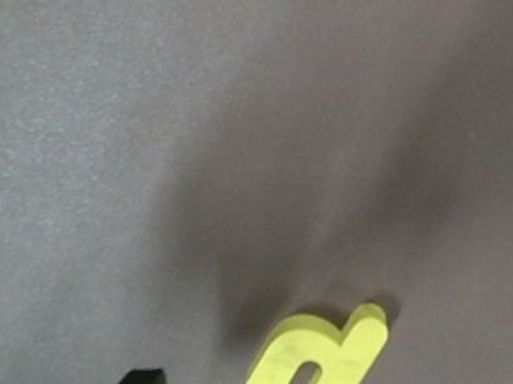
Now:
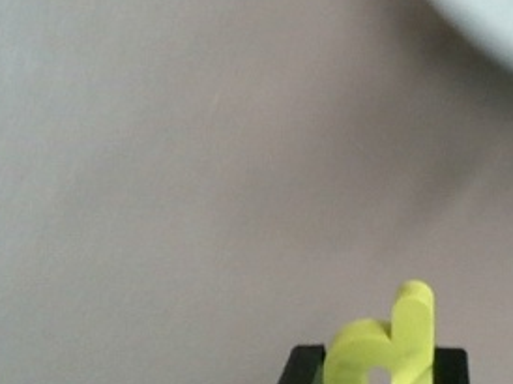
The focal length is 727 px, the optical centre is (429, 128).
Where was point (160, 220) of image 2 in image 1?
[145, 76]
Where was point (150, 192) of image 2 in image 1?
[124, 36]
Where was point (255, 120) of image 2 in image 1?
out of view
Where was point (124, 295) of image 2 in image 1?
[121, 192]
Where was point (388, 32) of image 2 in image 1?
out of view
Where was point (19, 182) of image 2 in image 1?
out of view
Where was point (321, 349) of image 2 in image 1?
on the gripper
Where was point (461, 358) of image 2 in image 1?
on the gripper
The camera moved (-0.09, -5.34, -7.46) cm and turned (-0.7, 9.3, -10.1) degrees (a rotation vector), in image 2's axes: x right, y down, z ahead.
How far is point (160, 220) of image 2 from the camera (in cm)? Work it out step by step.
In image 1: (145, 76)
Lens distortion: small
Without the rotation = (145, 76) rotated by (0.7, -9.3, 10.1) degrees = (15, -2)
Shift in y = -2 - 220 = -222 px
Pixels from centre = -2 - 128 = -130 px
Depth = (focal length * move down - pixels from centre * move ahead) / shift = (727 * (-5.34) - (-130) * (-7.46)) / (-222) = (-3882.18 - 969.8) / (-222) = -4851.98 / (-222) = 21.9 cm
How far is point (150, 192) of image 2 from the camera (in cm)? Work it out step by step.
In image 1: (124, 36)
Lens distortion: small
Without the rotation = (124, 36) rotated by (0.7, -9.3, 10.1) degrees = (-2, -49)
Shift in y = -49 - 192 = -241 px
Pixels from centre = -49 - 128 = -177 px
Depth = (focal length * move down - pixels from centre * move ahead) / shift = (727 * (-5.34) - (-177) * (-7.46)) / (-241) = (-3882.18 - 1320.42) / (-241) = -5202.6 / (-241) = 21.6 cm
